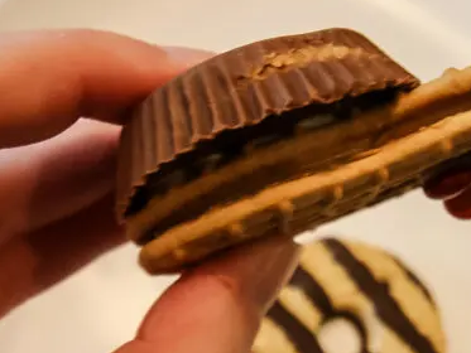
the brown candy at pixel (x=250, y=102) length estimate	41 mm
the cookie sandwich depth	174 mm
depth of the brown candy at pixel (x=250, y=102)	168 mm
